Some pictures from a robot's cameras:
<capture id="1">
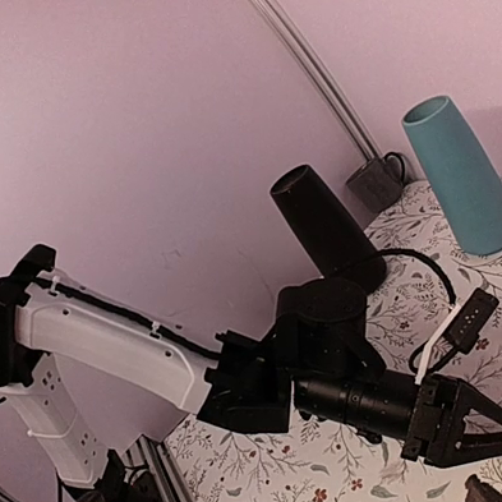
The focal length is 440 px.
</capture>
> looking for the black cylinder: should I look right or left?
Right.
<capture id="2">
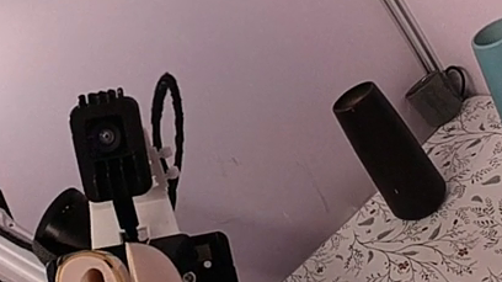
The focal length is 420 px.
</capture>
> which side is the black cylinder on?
Right.
